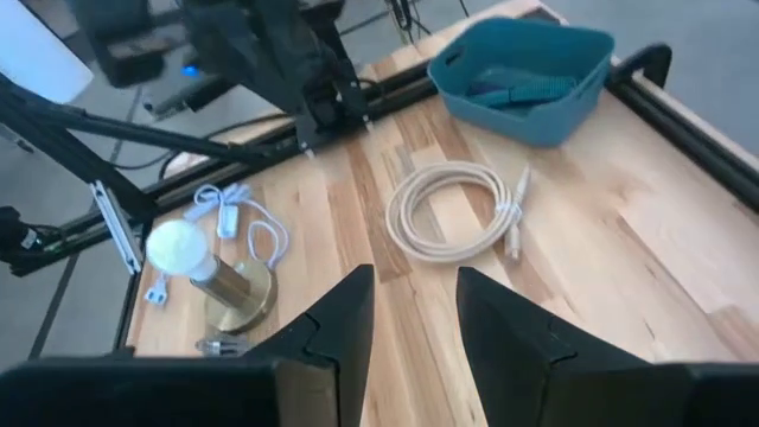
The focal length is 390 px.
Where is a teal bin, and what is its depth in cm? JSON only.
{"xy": [512, 52], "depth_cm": 55.1}
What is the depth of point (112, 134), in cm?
53.6
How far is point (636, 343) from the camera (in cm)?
32.4
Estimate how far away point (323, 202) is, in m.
0.553
